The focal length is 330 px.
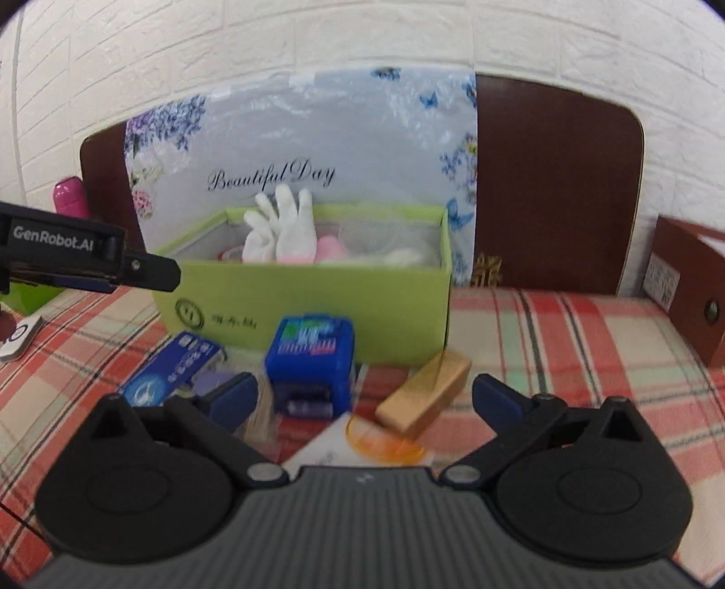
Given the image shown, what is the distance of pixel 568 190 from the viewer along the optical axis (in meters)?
0.31

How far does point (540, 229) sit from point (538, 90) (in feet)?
0.52

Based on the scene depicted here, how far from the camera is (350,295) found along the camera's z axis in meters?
0.24

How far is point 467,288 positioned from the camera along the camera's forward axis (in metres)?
0.37

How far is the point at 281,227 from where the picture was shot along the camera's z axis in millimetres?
341

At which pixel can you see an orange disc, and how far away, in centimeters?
(385, 444), 17.5 centimeters

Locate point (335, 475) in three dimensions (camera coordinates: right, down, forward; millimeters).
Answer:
(-5, 34, 56)

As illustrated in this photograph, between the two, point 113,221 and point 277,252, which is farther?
point 113,221

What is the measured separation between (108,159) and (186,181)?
0.19 m

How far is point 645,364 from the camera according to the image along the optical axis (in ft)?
0.75

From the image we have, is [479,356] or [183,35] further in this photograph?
[183,35]

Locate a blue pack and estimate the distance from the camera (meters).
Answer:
(313, 362), 0.201 meters

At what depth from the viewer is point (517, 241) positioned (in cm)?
35.0

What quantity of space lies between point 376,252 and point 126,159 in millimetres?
401

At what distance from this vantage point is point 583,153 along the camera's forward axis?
28.7 cm

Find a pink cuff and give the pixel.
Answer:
[298, 260]

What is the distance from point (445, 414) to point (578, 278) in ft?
0.86

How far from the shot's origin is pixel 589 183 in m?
0.30

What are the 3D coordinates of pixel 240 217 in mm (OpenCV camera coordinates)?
(-156, -95, 401)

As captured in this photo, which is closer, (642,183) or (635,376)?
(635,376)

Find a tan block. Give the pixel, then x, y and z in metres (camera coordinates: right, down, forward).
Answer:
(426, 394), at (0.041, 0.066, 0.208)
